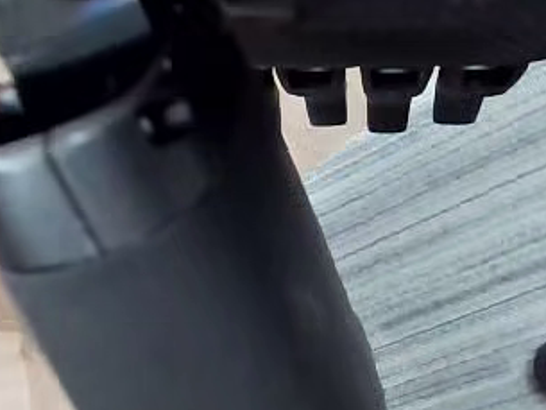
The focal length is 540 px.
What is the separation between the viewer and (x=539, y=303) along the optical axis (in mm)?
562

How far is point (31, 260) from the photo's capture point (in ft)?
0.160

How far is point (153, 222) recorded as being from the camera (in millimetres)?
49

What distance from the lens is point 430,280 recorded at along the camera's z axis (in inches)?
24.52

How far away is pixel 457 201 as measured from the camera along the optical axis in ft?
2.050

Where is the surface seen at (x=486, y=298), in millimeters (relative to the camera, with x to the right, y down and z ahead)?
(236, 102, 589)

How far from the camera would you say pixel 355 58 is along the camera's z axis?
0.070m

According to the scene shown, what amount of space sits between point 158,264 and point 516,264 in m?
0.600

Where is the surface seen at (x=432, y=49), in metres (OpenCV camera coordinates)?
(0.020, -0.020, 0.066)

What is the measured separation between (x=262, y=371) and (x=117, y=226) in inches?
0.82

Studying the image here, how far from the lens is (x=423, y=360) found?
0.609m

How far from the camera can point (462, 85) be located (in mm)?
115

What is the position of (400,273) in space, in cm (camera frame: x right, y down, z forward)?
(15.3, 8.1, 64.2)

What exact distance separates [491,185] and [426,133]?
0.337ft

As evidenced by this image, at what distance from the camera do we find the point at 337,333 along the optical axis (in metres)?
0.063

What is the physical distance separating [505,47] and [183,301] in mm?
49
